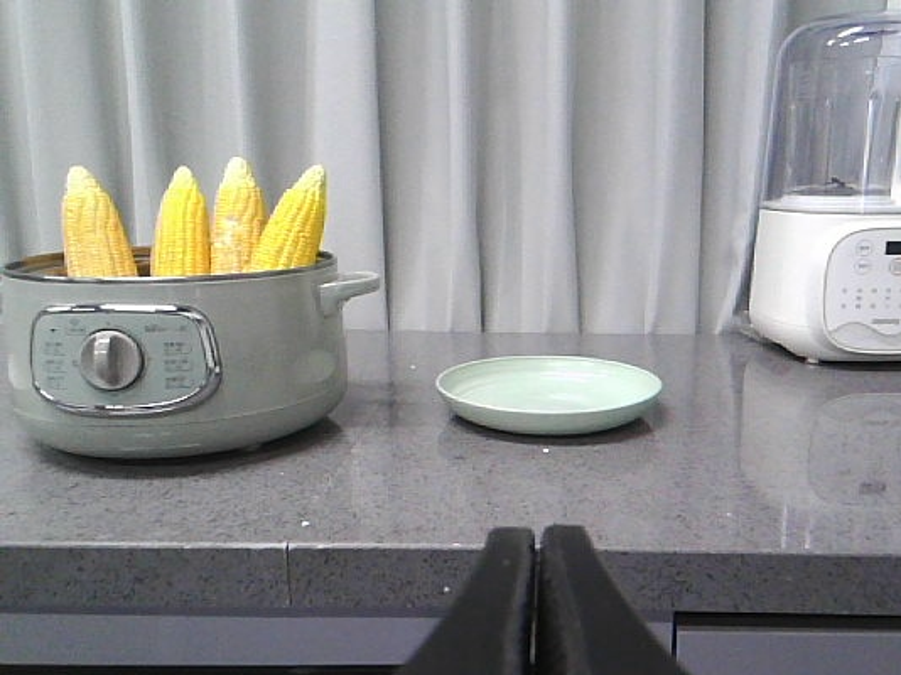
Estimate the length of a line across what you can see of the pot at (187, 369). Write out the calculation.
Real span ≈ 12.3 cm
Edge pixels: (185, 454), (190, 277)
Apparent span = √((190 - 185)² + (454 - 277)²) = 177 px
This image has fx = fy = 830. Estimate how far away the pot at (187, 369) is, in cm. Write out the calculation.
Depth = focal length × real span / apparent span = 830 × 12.3 / 177 = 57.7 cm
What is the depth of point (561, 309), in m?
1.093
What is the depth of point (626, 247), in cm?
108.7
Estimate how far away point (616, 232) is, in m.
1.084
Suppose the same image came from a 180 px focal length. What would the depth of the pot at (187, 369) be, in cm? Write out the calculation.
Depth = focal length × real span / apparent span = 180 × 12.3 / 177 = 12.5 cm
